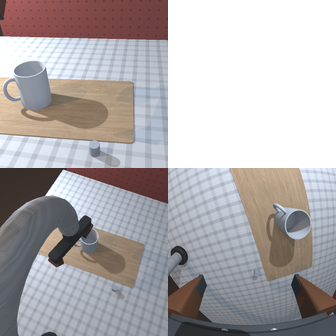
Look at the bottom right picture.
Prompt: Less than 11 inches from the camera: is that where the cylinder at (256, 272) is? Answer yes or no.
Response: no

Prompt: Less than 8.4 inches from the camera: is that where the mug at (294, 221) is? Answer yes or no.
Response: no

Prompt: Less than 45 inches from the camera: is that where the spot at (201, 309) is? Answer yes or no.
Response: yes

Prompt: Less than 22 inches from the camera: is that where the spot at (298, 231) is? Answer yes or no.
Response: yes

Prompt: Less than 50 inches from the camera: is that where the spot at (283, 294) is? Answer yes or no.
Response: yes

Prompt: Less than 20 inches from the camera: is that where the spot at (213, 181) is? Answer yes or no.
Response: yes

